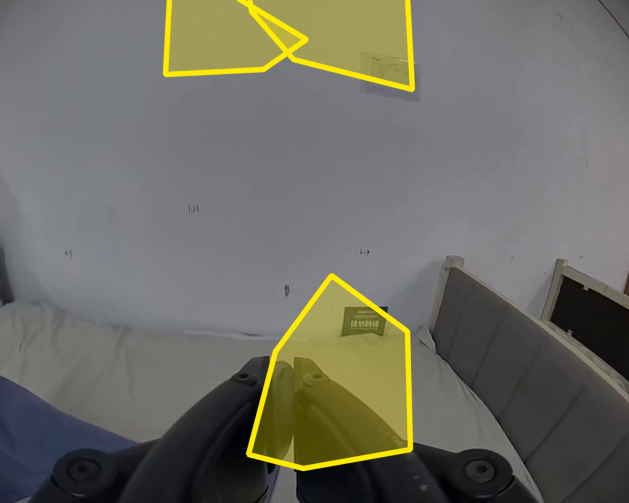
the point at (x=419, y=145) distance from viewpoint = 873 mm
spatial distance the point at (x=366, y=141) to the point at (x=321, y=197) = 248 mm
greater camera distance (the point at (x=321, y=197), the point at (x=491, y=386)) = the point at (x=321, y=197)
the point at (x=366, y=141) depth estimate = 853 mm
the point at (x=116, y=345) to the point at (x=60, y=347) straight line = 230 mm
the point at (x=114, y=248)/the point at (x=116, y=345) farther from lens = the point at (x=114, y=248)
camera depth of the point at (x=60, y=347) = 612 mm
